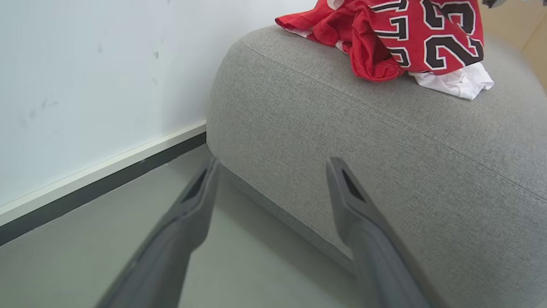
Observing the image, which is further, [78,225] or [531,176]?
[78,225]

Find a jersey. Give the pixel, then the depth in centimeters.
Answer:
(448,40), 29.3 centimeters

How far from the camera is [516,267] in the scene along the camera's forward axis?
0.280m

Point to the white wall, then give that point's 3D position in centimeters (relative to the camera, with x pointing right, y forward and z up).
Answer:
(27,56), at (-30.3, 31.2, 12.0)

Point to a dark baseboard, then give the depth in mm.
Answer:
[56, 210], 433 mm

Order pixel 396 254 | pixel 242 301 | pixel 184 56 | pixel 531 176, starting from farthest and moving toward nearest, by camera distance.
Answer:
1. pixel 184 56
2. pixel 242 301
3. pixel 531 176
4. pixel 396 254

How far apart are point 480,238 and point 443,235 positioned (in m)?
0.037

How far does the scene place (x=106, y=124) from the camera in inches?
17.40

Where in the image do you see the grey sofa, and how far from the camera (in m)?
(387, 168), 0.323 m

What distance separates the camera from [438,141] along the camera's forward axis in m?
0.304

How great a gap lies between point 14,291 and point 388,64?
0.591 metres

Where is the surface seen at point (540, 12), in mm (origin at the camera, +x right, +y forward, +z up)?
(1125, 1059, 598)

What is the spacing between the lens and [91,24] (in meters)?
0.354

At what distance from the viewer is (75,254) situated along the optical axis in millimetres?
408

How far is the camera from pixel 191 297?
0.405m

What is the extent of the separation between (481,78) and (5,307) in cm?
72.3

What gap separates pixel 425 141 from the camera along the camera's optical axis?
308 mm

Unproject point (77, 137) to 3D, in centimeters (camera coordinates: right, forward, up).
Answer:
(-31.2, 41.2, 2.6)

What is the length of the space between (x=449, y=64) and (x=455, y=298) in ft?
0.948

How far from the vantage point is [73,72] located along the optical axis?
0.365 meters

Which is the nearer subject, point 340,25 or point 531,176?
point 531,176
